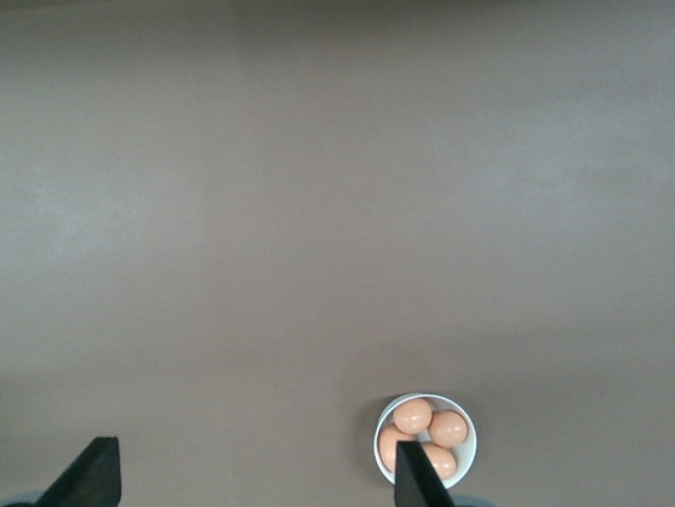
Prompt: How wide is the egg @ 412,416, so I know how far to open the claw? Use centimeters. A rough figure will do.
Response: Approximately 4 centimeters.

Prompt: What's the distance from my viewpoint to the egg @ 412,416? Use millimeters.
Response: Roughly 525 millimeters from the viewpoint.

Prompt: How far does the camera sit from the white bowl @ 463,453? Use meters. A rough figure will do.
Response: It's about 0.53 meters away.

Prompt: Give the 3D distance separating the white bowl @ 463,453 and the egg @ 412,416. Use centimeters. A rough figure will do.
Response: Just about 8 centimeters.

